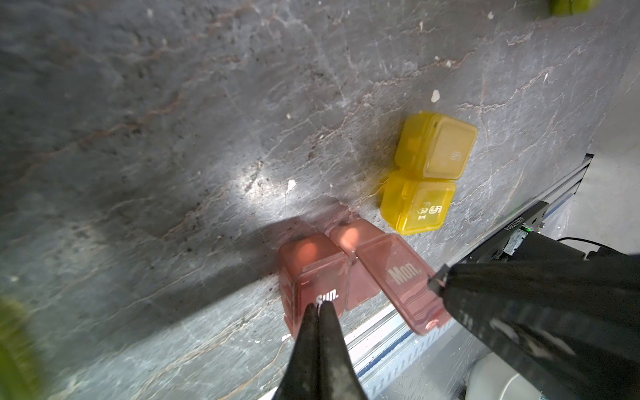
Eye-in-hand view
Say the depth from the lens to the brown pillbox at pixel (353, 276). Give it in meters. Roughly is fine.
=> 0.10 meters
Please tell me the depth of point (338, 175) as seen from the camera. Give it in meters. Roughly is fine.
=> 0.11 meters
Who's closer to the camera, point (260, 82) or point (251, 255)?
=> Point (260, 82)
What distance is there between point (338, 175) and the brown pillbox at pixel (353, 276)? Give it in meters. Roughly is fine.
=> 0.04 meters
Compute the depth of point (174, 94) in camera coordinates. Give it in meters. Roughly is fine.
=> 0.07 meters
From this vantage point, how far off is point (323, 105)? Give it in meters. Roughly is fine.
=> 0.09 meters
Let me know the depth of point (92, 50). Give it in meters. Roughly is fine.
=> 0.05 meters
